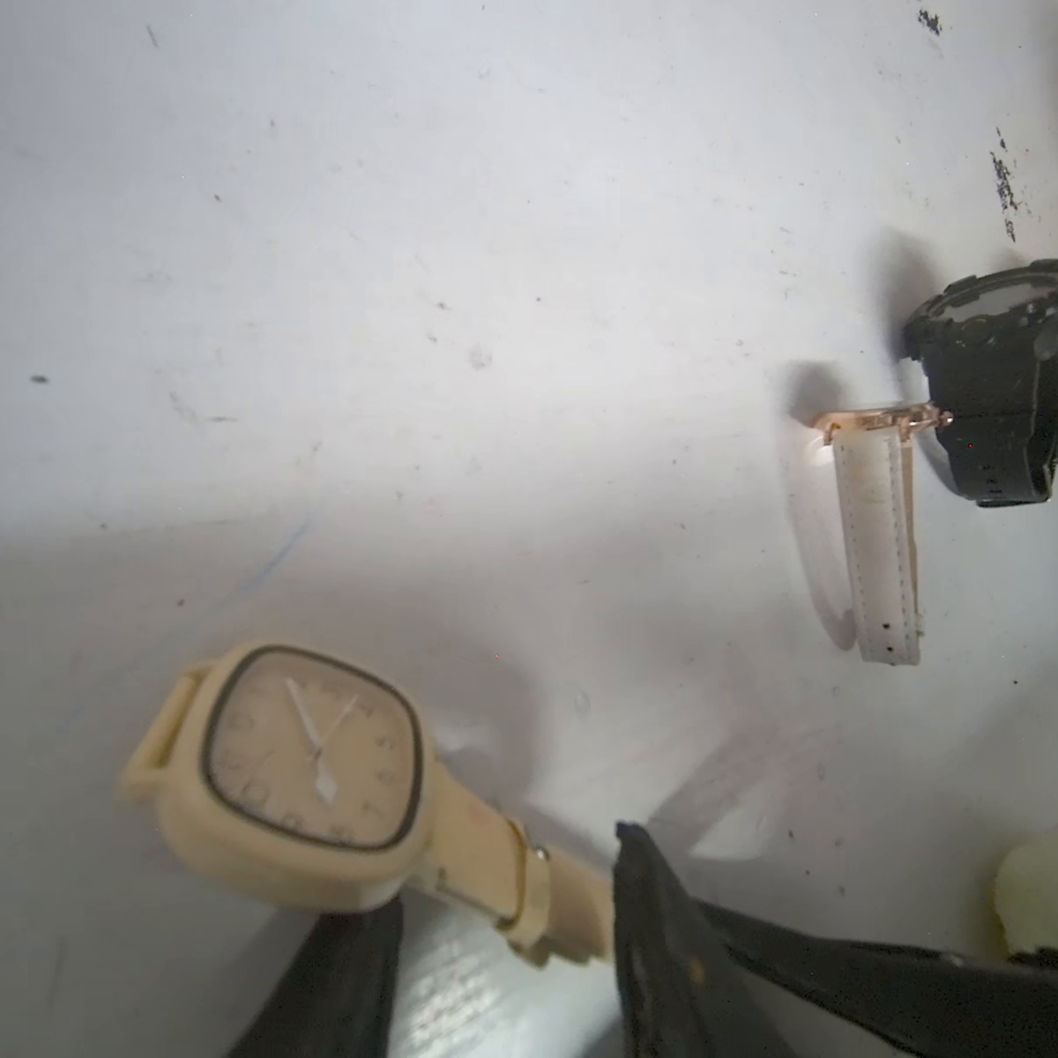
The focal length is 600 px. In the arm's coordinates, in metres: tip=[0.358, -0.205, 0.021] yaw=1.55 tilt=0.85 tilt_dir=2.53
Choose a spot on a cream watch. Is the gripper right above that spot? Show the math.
Cream watch: pixel (292, 825)
Spot straight below the gripper: (504, 853)
Gap right in the image ≈ -0.036 m
Gap up in the image ≈ 0.011 m
Image right, in the arm's axes = (cos(yaw), sin(yaw)) = (cos(1.55), sin(1.55)) = (0.021, 1.000)
Image up, in the arm's axes = (-sin(yaw), cos(yaw)) = (-1.000, 0.021)
Move = gap right * image right + gap up * image up = -0.036 * (0.021, 1.000) + 0.011 * (-1.000, 0.021) = (-0.012, -0.036) m
New position = tip + move = (0.358, -0.205) + (-0.012, -0.036) = (0.346, -0.241) m
Distance to move = sqrt((-0.012)^2 + (-0.036)^2) = 0.038 m
Lined up (within 0.02 m)? 0.038 >= 0.02, so no
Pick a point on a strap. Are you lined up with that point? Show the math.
Strap: pixel (465, 852)
Spot straight below the gripper: (504, 853)
Gap right in the image ≈ -0.009 m
Gap up in the image ≈ 0.002 m
Image right, in the arm's axes = (cos(yaw), sin(yaw)) = (cos(1.55), sin(1.55)) = (0.021, 1.000)
Image up, in the arm's axes = (-sin(yaw), cos(yaw)) = (-1.000, 0.021)
Move = gap right * image right + gap up * image up = -0.009 * (0.021, 1.000) + 0.002 * (-1.000, 0.021) = (-0.002, -0.009) m
New position = tip + move = (0.358, -0.205) + (-0.002, -0.009) = (0.356, -0.214) m
Distance to move = sqrt((-0.002)^2 + (-0.009)^2) = 0.009 m
Lined up (within 0.02 m)? 0.009 < 0.02, so yes
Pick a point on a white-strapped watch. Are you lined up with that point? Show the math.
White-strapped watch: pixel (878, 540)
Spot straight below the gripper: (504, 853)
Gap right in the image ≈ 0.109 m
Gap up in the image ≈ 0.056 m
Image right, in the arm's axes = (cos(yaw), sin(yaw)) = (cos(1.55), sin(1.55)) = (0.021, 1.000)
Image up, in the arm's axes = (-sin(yaw), cos(yaw)) = (-1.000, 0.021)
Move = gap right * image right + gap up * image up = 0.109 * (0.021, 1.000) + 0.056 * (-1.000, 0.021) = (-0.054, 0.110) m
New position = tip + move = (0.358, -0.205) + (-0.054, 0.110) = (0.304, -0.095) m
Distance to move = sqrt((-0.054)^2 + 0.110^2) = 0.123 m
Lined up (within 0.02 m)? 0.123 >= 0.02, so no
